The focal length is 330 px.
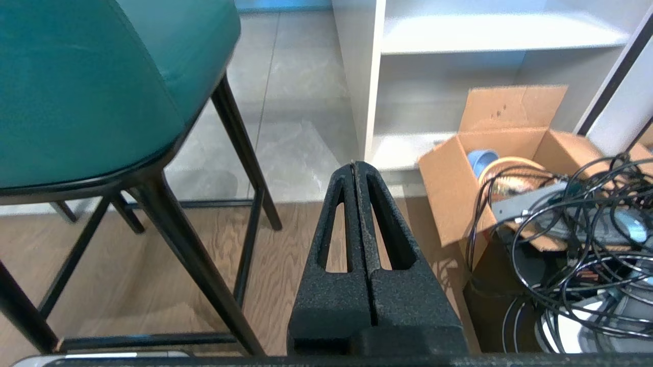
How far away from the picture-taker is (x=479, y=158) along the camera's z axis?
853 mm

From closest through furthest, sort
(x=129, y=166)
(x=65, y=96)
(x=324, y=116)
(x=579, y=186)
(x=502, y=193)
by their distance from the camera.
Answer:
(x=65, y=96) → (x=129, y=166) → (x=579, y=186) → (x=502, y=193) → (x=324, y=116)

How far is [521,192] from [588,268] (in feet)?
1.124

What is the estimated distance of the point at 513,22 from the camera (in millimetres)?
790

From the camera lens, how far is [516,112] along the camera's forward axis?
0.828m

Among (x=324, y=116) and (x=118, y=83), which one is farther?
(x=324, y=116)

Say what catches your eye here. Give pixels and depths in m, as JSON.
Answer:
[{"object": "teal stool", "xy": [87, 87], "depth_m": 0.243}]

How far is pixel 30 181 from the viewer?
0.280 meters

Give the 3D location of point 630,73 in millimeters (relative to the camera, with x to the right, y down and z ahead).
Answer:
(707, -258, 750)

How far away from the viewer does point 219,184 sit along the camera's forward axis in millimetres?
1081

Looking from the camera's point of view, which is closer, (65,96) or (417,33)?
(65,96)

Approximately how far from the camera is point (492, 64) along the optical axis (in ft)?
3.617

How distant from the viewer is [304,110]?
1.390 m

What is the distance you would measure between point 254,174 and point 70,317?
0.564 m

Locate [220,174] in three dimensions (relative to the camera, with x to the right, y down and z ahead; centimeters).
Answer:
(-36.3, -3.2, 111.8)

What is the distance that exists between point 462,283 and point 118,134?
2.614ft

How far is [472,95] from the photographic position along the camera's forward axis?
79.3 centimetres

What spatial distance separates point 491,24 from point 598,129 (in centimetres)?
40.2
